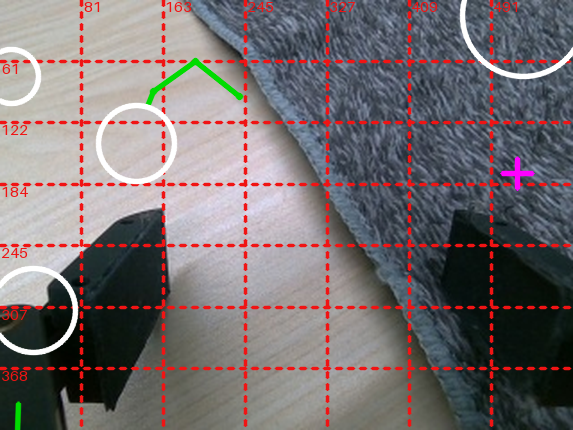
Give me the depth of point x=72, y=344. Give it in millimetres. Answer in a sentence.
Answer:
Point x=72, y=344 sits about 59 mm away.
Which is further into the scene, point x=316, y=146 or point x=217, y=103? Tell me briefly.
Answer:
Looks like point x=217, y=103.
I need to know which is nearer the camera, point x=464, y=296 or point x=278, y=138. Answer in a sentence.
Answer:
That's point x=464, y=296.
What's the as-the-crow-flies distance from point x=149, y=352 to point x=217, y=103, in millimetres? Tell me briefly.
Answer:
85 mm or so.
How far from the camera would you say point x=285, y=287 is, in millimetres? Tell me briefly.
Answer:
Estimated at 106 mm.
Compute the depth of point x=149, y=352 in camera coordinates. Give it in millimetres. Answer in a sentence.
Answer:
Point x=149, y=352 sits about 97 mm away.
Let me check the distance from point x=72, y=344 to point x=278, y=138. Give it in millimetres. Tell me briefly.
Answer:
Estimated: 85 mm.
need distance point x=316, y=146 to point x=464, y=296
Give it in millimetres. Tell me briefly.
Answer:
52 mm
